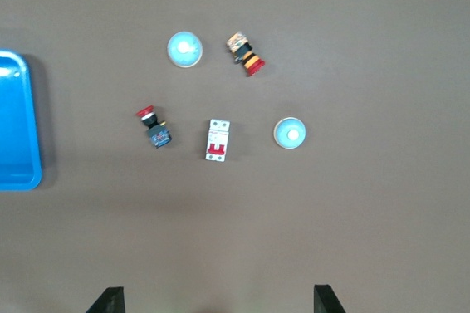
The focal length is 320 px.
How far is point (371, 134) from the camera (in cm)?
66.9
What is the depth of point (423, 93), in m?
0.654
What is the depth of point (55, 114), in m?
0.626
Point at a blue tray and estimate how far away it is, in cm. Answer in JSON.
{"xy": [7, 161], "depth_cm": 64.1}
